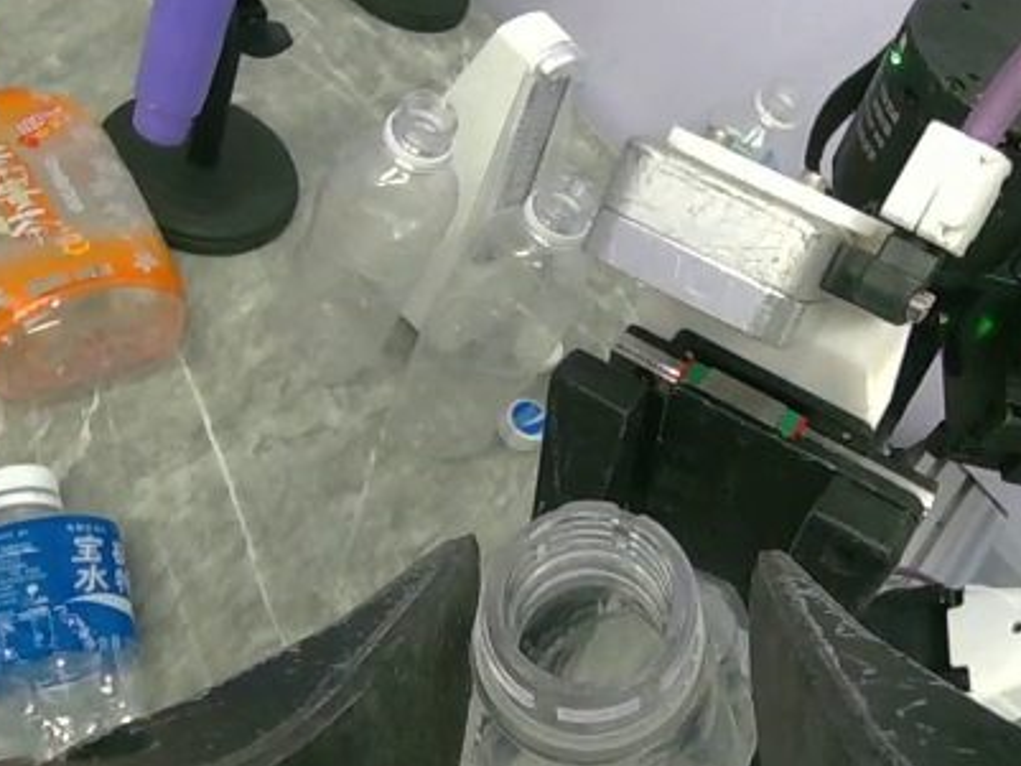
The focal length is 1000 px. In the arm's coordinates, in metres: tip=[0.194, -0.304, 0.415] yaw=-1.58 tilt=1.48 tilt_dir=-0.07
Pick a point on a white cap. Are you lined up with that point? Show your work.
White cap: at (11, 484)
Going straight down, the gripper lands at: (613, 567)
Error right in the image ~ -0.127 m
Error up in the image ~ 0.158 m
Image right, in the arm's axes = (cos(yaw), sin(yaw)) = (cos(-1.58), sin(-1.58)) = (-0.009, -1.000)
Image up, in the arm's axes = (-sin(yaw), cos(yaw)) = (1.000, -0.009)
Move = error right * image right + error up * image up = -0.127 * (-0.009, -1.000) + 0.158 * (1.000, -0.009) = (0.159, 0.126) m
New position = tip + move = (0.194, -0.304) + (0.159, 0.126) = (0.353, -0.178) m
Distance to move = sqrt(0.159**2 + 0.126**2) = 0.203 m
Lined up (within 0.02 m)? 0.203 >= 0.02, so no
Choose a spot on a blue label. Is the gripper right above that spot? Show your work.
Blue label: at (34, 591)
Going straight down, the gripper lands at: (613, 567)
Error right in the image ~ -0.102 m
Error up in the image ~ 0.107 m (measured in the arm's xy plane; from this camera angle, the point appears below the landing spot)
Image right, in the arm's axes = (cos(yaw), sin(yaw)) = (cos(-1.58), sin(-1.58)) = (-0.009, -1.000)
Image up, in the arm's axes = (-sin(yaw), cos(yaw)) = (1.000, -0.009)
Move = error right * image right + error up * image up = -0.102 * (-0.009, -1.000) + 0.107 * (1.000, -0.009) = (0.108, 0.101) m
New position = tip + move = (0.194, -0.304) + (0.108, 0.101) = (0.302, -0.203) m
Distance to move = sqrt(0.108**2 + 0.101**2) = 0.148 m
Lined up (within 0.02 m)? 0.148 >= 0.02, so no
